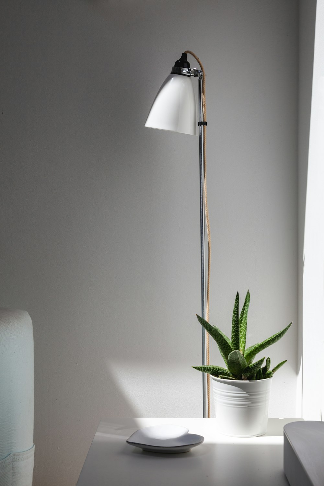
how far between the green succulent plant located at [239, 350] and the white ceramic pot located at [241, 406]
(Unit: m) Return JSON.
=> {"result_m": 0.11}
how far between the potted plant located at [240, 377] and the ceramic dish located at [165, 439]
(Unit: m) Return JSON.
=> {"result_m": 0.21}
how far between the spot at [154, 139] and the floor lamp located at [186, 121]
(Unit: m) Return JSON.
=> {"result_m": 0.24}
